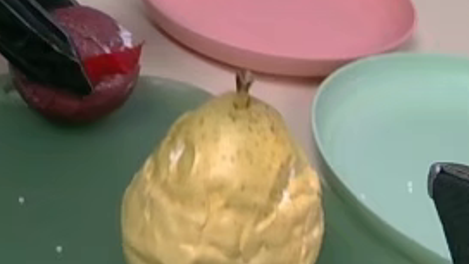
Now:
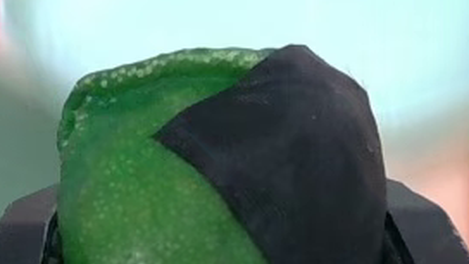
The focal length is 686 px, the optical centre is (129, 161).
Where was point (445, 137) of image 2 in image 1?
out of view
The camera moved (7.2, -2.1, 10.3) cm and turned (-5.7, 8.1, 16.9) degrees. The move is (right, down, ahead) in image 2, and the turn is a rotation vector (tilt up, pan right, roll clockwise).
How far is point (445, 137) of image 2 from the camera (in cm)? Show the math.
In image 1: out of view, so can't triangulate
Depth ~ 19.5 cm
